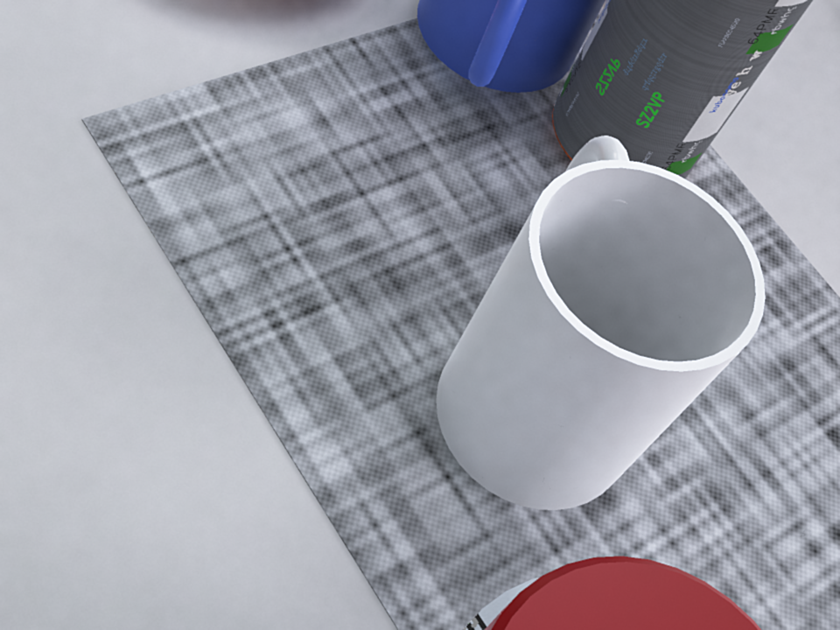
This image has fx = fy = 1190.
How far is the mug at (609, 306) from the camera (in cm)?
40.4
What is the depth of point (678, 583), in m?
0.24
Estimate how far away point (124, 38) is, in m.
0.48
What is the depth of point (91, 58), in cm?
46.9
